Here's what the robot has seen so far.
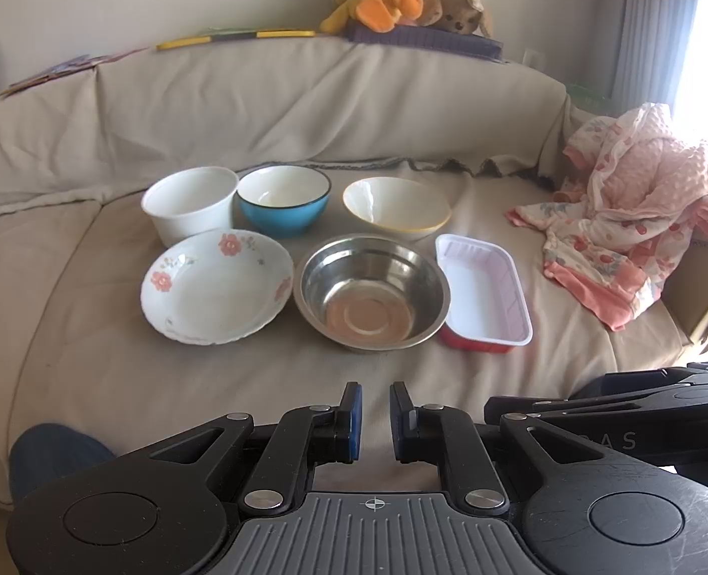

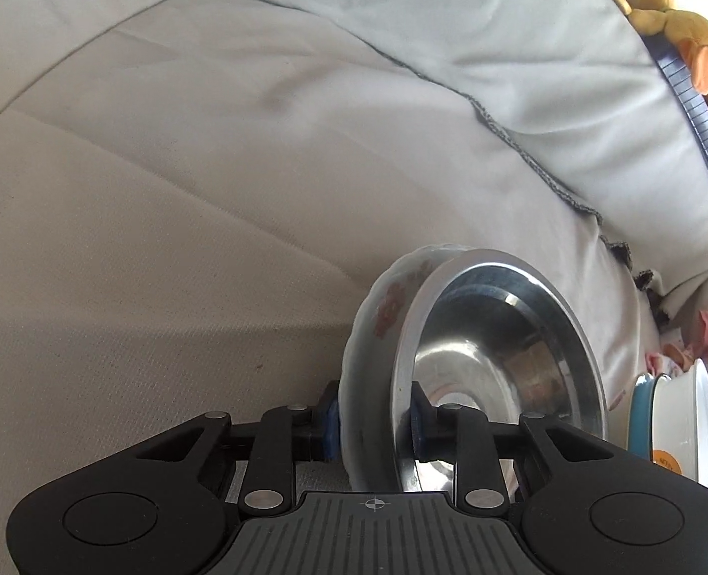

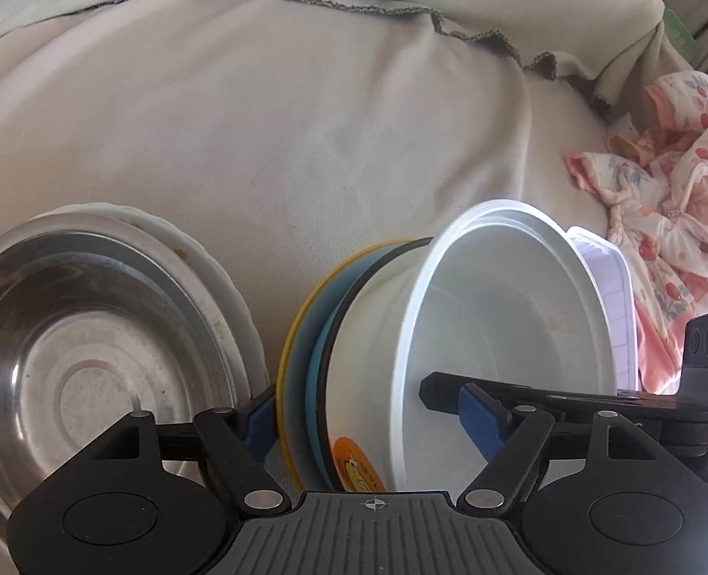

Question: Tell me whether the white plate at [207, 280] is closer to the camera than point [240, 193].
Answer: yes

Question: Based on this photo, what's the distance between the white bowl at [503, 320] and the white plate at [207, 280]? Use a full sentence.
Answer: The distance from the white bowl at [503, 320] to the white plate at [207, 280] is 0.135 m.

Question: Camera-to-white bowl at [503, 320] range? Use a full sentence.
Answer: The white bowl at [503, 320] lies at roughly 0.168 m from the camera.

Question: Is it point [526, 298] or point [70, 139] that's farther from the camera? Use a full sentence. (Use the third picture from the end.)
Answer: Checking point [526, 298] against point [70, 139], the farther from the camera turns out to be point [70, 139].

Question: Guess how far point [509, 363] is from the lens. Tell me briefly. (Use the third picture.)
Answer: The distance between the lens and point [509, 363] is 0.172 m.

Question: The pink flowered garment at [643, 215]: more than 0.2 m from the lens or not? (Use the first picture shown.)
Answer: yes

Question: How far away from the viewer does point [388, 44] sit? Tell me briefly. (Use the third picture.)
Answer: The z-distance from the camera to point [388, 44] is 0.327 m.

